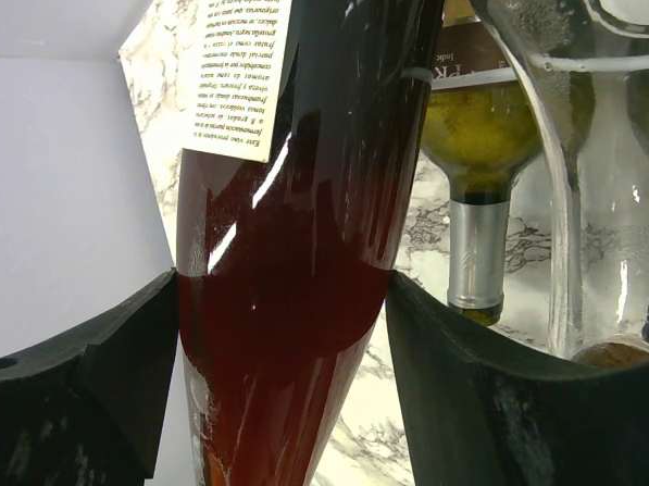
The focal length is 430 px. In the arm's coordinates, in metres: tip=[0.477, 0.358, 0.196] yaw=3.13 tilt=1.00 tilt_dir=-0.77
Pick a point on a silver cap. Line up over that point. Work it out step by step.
Silver cap: at (477, 247)
Going straight down, the gripper lands at: (457, 227)
Offset right in the image ≈ 0.011 m
Offset up in the image ≈ -0.008 m
Image right, in the arm's axes = (cos(yaw), sin(yaw)) = (cos(3.13), sin(3.13)) = (-1.000, 0.012)
Image up, in the arm's axes = (-sin(yaw), cos(yaw)) = (-0.012, -1.000)
Move = offset right × image right + offset up × image up = 0.011 × (-1.000, 0.012) + (-0.008) × (-0.012, -1.000) = (-0.011, 0.008) m
Target = tip + move = (0.477, 0.358) + (-0.011, 0.008) = (0.466, 0.366) m
Distance to move = √((-0.011)² + 0.008²) = 0.014 m
Lined up already (within 0.02 m)? 0.014 < 0.02, so yes
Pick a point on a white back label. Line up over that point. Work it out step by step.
White back label: at (241, 62)
Going straight down, the gripper lands at: (457, 227)
Offset right in the image ≈ 0.017 m (measured parallel to the ground, though from here the point appears left of the landing spot)
Offset up in the image ≈ 0.070 m
Image right, in the arm's axes = (cos(yaw), sin(yaw)) = (cos(3.13), sin(3.13)) = (-1.000, 0.012)
Image up, in the arm's axes = (-sin(yaw), cos(yaw)) = (-0.012, -1.000)
Move = offset right × image right + offset up × image up = 0.017 × (-1.000, 0.012) + 0.070 × (-0.012, -1.000) = (-0.018, -0.070) m
Target = tip + move = (0.477, 0.358) + (-0.018, -0.070) = (0.459, 0.288) m
Distance to move = √((-0.018)² + (-0.070)²) = 0.072 m
Lined up already (within 0.02 m)? 0.072 ≥ 0.02, so no
